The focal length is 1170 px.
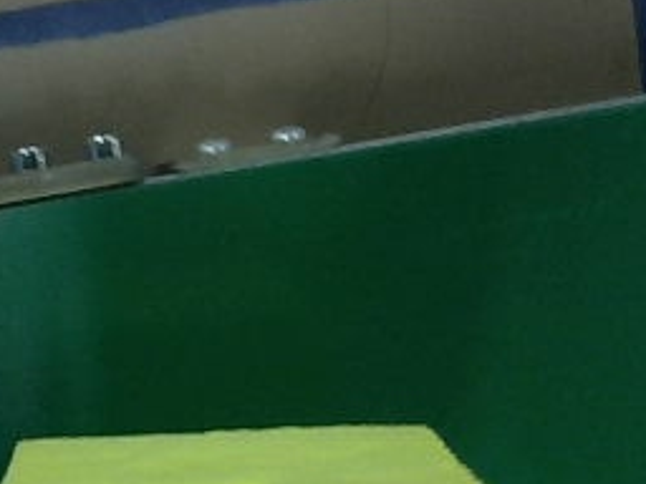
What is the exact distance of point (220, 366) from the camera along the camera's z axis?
0.22 m

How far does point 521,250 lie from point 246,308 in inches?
2.11

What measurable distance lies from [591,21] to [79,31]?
0.412 ft

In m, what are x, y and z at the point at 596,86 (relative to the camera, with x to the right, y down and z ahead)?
(0.066, -0.038, 0.301)

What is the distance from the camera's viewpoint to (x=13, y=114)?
280 millimetres

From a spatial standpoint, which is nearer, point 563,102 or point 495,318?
point 495,318

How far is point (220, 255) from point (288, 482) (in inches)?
3.47

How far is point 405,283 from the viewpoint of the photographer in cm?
22.7

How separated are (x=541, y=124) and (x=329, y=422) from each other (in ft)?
0.23

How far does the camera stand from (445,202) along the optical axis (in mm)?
227

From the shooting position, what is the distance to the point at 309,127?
291 mm

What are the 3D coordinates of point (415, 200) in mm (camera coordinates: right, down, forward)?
(17, -8, 226)

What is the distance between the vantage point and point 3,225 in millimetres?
214

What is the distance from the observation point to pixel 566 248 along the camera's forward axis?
23.2 cm

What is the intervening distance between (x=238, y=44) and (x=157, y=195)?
0.08 m

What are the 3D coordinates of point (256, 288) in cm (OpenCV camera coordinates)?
(-1.3, 0.9, 22.2)

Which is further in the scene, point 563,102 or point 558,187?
point 563,102

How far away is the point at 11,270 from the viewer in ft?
0.70

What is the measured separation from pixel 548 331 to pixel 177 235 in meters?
0.07

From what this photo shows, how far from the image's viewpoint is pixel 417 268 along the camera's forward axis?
227 millimetres

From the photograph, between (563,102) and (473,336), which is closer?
(473,336)
